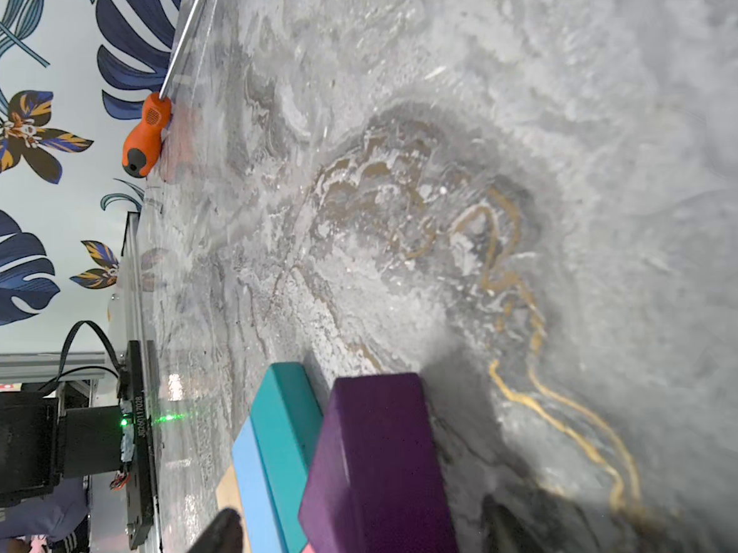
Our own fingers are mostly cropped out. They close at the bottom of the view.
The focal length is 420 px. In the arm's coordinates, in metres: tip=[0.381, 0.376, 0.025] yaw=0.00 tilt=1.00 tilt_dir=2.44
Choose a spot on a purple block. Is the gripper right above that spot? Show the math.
Purple block: pixel (382, 498)
Spot straight below the gripper: (369, 533)
Gap right in the picture: about 0.007 m
Gap up in the picture: about 0.009 m
Picture right, in the arm's axes = (cos(yaw), sin(yaw)) = (cos(0.00), sin(0.00)) = (1.000, 0.000)
Picture up, in the arm's axes = (-sin(yaw), cos(yaw)) = (0.000, 1.000)
Move = gap right * picture right + gap up * picture up = 0.007 * (1.000, 0.000) + 0.009 * (0.000, 1.000) = (0.007, 0.009) m
Goal = tip + move = (0.381, 0.376) + (0.007, 0.009) = (0.388, 0.385) m
Distance to move = sqrt(0.007^2 + 0.009^2) = 0.011 m
Lined up (within 0.02 m)? 0.011 < 0.02, so yes
